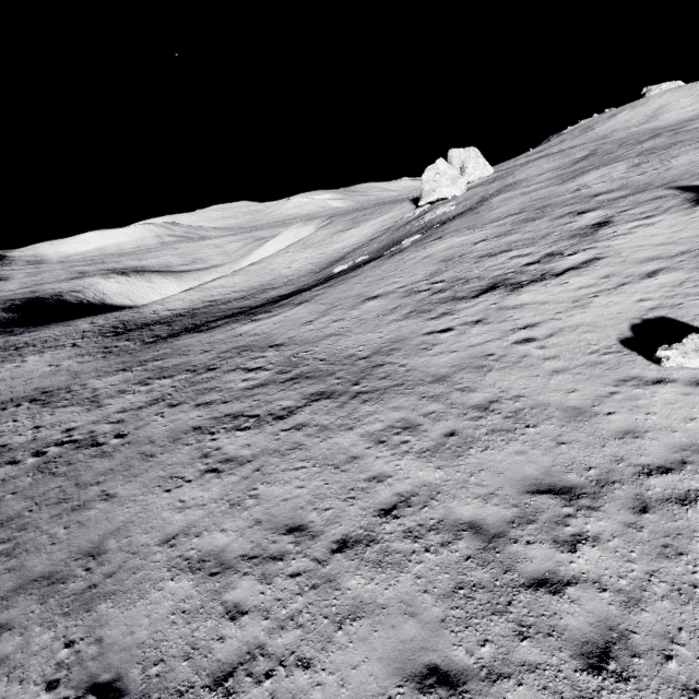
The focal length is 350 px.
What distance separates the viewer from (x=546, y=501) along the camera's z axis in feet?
23.2

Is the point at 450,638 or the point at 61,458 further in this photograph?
the point at 61,458

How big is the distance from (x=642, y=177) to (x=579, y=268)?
15065mm

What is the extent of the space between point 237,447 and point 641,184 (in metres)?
28.8

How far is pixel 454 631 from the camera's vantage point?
561 cm

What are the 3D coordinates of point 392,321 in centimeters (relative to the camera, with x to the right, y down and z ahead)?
(216, -140, 1753)

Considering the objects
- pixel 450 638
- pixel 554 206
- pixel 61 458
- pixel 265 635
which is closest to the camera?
pixel 450 638

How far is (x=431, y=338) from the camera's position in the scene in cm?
1470

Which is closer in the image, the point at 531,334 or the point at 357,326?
the point at 531,334

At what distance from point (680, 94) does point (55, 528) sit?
386 feet

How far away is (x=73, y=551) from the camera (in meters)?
9.65

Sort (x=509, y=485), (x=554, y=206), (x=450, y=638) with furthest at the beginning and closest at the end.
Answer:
(x=554, y=206) → (x=509, y=485) → (x=450, y=638)

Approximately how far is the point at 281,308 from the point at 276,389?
15503 millimetres

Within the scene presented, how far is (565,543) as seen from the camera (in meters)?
6.30

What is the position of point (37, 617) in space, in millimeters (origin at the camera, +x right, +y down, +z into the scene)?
(-7124, 6126, 7984)

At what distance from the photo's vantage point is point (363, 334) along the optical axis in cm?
1742

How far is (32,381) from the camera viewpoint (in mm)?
29781

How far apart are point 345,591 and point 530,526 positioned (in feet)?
12.3

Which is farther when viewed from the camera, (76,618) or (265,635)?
(76,618)

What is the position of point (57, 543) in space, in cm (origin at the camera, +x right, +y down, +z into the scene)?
(-844, 560, 1009)

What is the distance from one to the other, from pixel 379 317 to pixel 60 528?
15.0 metres

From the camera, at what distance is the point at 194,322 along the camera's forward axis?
3934 cm

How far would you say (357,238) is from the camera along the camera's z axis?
193ft
